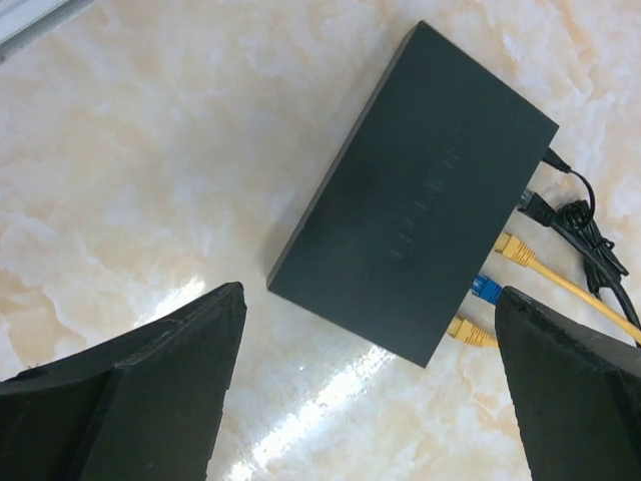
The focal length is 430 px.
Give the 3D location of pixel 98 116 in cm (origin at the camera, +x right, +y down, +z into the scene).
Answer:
(-10.8, -6.1, 22.3)

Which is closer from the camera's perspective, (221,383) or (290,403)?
(221,383)

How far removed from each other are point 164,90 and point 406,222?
140mm

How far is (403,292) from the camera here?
230 millimetres

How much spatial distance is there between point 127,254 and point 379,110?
14.8cm

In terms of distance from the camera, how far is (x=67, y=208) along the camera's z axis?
0.23 meters

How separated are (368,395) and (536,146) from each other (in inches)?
6.92

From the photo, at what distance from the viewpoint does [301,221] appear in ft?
0.73

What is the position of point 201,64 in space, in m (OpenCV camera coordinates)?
(-0.060, -0.090, 0.227)

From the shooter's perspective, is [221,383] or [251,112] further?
[251,112]

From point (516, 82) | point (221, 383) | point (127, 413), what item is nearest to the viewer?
point (127, 413)

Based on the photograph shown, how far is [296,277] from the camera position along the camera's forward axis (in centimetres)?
22.1

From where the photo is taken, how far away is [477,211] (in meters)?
0.23

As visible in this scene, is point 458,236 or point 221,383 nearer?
point 221,383

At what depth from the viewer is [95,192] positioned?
228 mm

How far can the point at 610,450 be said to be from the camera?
0.07 meters

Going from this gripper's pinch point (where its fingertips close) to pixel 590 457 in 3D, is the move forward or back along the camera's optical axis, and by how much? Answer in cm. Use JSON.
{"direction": "back", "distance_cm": 7.0}

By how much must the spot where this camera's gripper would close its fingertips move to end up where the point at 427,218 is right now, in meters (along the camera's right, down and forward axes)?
(0.041, -0.031, 0.078)

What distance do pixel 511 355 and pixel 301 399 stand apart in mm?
159

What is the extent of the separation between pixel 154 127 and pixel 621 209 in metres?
0.29

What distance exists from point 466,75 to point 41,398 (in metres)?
0.22

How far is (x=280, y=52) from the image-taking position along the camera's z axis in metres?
0.23

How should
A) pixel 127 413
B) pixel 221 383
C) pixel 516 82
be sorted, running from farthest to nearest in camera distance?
pixel 516 82, pixel 221 383, pixel 127 413

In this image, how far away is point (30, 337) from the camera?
23.2 cm

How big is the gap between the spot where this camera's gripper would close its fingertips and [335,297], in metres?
0.08

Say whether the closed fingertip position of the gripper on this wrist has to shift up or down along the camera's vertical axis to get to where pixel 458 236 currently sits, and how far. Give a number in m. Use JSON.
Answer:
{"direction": "up", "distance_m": 0.021}

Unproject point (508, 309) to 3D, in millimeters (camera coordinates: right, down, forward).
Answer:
(58, 21, 128)
